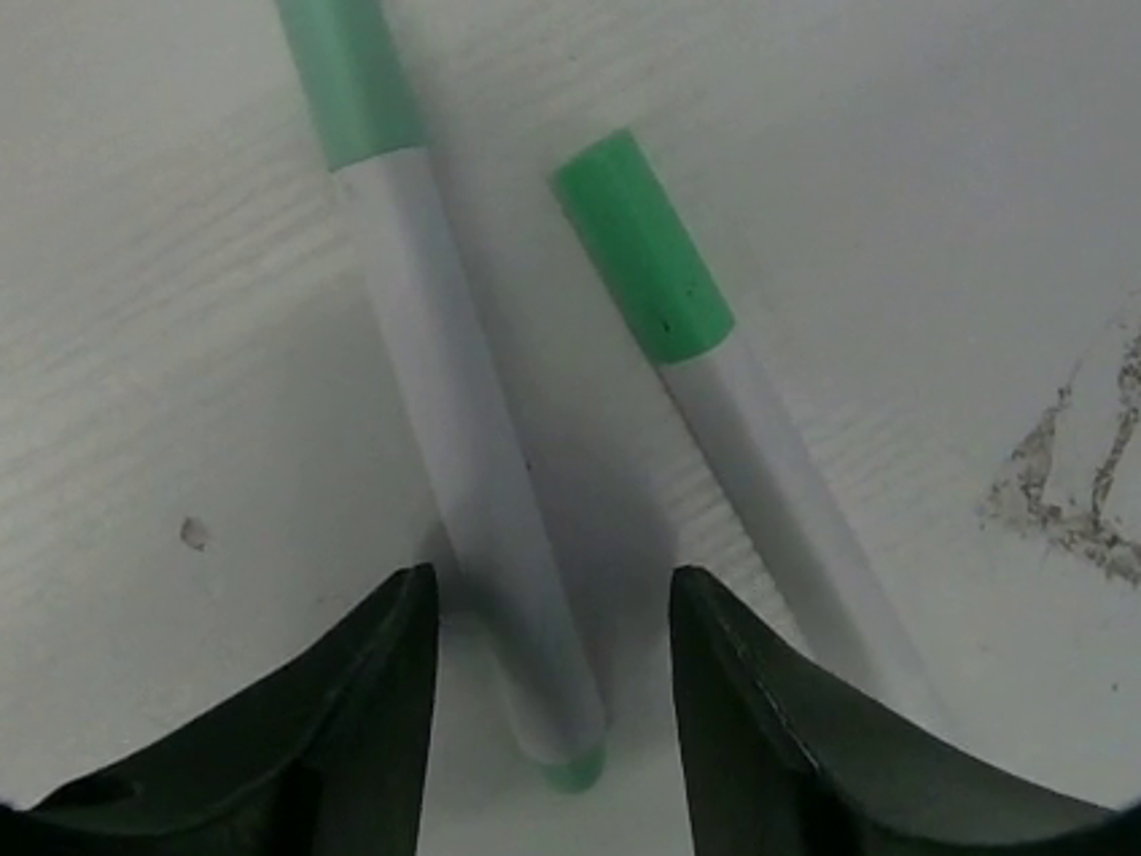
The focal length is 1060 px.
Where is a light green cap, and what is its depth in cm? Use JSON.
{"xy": [345, 33], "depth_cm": 13.2}
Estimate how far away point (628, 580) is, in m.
0.15
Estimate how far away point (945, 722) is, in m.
0.16
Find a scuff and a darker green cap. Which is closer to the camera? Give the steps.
Scuff: pixel (1104, 499), depth ≈ 16.0 cm
Darker green cap: pixel (641, 243), depth ≈ 13.8 cm
Compare the depths: 13.8 < 16.0
Answer: darker green cap
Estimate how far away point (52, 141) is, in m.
0.14
